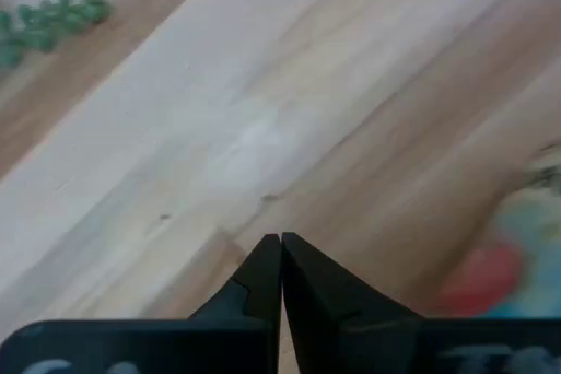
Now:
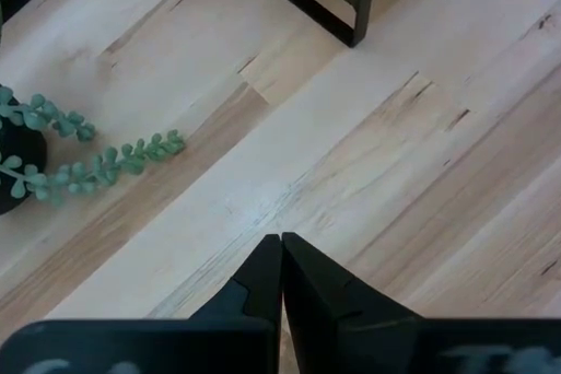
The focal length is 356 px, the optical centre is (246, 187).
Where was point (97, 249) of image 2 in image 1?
[4, 151]
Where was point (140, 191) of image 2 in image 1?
[53, 75]
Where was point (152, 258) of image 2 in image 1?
[73, 161]
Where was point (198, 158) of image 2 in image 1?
[127, 28]
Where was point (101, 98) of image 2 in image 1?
out of view
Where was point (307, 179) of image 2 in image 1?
[270, 56]
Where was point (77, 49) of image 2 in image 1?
out of view
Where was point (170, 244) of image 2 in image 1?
[94, 142]
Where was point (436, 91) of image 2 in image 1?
out of view
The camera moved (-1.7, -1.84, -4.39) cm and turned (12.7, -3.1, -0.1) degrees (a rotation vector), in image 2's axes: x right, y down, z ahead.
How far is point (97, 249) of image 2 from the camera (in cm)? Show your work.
In image 1: (4, 151)
Lens distortion: small
Without the rotation = (4, 151) rotated by (-12.7, 3.1, 0.1) degrees = (31, 230)
Disparity in x = 31 − 97 = -66 px
Pixels from centre = 31 − 246 = -215 px
Depth = (focal length × move right − pixels from centre × move ahead) ÷ disparity = (356 × (-1.7) − (-215) × (-4.39)) ÷ (-66) = (-605.2 − 943.85) ÷ (-66) = -1549.05 ÷ (-66) = 23.5 cm
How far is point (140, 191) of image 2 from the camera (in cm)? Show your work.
In image 1: (53, 75)
Lens distortion: small
Without the rotation = (53, 75) rotated by (-12.7, 3.1, 0.1) degrees = (85, 159)
Disparity in x = 85 − 140 = -55 px
Pixels from centre = 85 − 246 = -161 px
Depth = (focal length × move right − pixels from centre × move ahead) ÷ disparity = (356 × (-1.7) − (-161) × (-4.39)) ÷ (-55) = (-605.2 − 706.79) ÷ (-55) = -1311.99 ÷ (-55) = 23.9 cm
